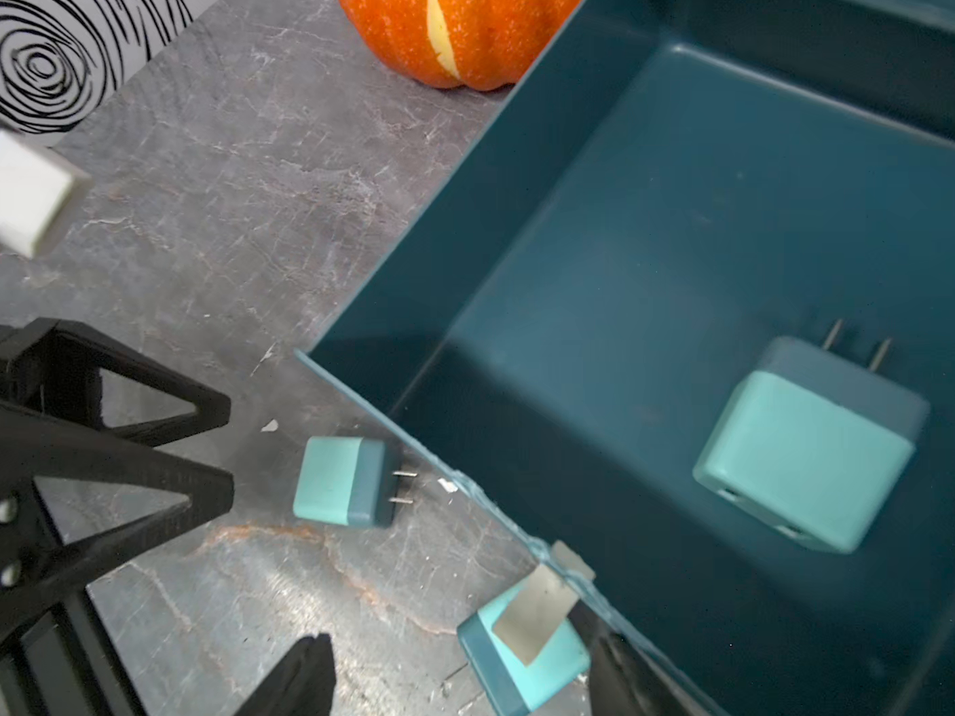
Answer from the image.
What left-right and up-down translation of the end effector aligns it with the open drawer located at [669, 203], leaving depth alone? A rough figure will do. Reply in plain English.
Move the gripper 8 cm right and 7 cm up.
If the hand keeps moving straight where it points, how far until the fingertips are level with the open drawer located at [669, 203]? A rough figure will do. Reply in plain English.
Approx. 13 cm.
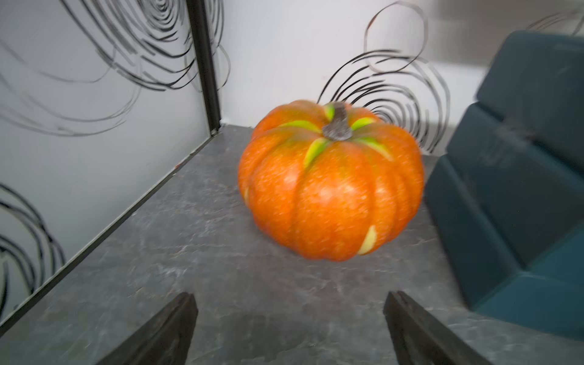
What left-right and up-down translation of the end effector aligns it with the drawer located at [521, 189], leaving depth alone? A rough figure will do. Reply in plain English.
Move the gripper 21 cm right and 0 cm up.
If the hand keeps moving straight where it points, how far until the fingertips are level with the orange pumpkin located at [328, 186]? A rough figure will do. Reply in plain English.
Approx. 10 cm.
